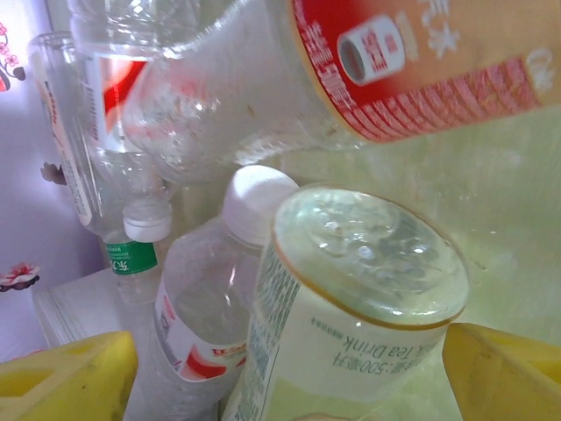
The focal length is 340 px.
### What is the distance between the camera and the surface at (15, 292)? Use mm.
around 442mm

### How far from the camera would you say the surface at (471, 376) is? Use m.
around 0.081m

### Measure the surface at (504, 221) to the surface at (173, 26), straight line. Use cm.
around 17.3cm

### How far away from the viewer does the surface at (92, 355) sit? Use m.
around 0.076m

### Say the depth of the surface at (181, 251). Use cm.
around 16.6cm

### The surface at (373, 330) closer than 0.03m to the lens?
nope

